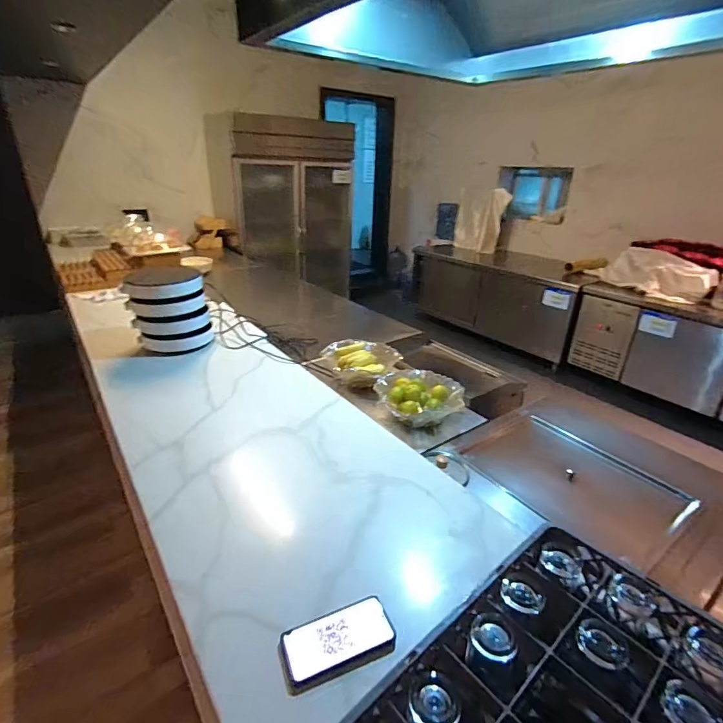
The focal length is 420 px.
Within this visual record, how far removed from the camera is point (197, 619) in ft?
2.153

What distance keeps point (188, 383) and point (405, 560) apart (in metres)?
0.973

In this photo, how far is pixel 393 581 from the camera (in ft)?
2.392

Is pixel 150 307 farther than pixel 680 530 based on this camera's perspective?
Yes

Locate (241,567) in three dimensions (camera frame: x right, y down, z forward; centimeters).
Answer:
(-21.3, 36.5, 74.6)

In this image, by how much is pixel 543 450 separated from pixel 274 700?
1041mm

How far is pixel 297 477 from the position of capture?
37.79 inches

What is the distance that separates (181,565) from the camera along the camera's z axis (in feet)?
2.453

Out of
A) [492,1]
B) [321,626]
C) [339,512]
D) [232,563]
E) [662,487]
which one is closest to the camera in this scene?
[321,626]

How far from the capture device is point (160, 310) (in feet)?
5.371

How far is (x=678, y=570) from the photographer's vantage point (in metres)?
0.983

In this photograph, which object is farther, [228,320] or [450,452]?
[228,320]

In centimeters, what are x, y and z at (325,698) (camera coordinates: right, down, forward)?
(-4.9, 46.5, 57.9)

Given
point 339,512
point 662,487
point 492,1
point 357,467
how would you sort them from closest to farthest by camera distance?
1. point 339,512
2. point 357,467
3. point 662,487
4. point 492,1

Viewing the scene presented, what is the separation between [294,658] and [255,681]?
5.7 cm

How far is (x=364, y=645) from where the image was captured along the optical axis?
2.066 feet

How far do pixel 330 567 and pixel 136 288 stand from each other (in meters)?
1.289

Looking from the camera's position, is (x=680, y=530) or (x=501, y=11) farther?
(x=501, y=11)

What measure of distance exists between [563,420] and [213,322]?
1.419m

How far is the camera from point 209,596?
0.690m

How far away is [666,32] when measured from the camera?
1735 mm

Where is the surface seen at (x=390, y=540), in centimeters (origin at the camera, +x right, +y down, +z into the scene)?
(5.6, 34.4, 80.6)

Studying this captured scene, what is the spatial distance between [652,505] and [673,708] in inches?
31.02
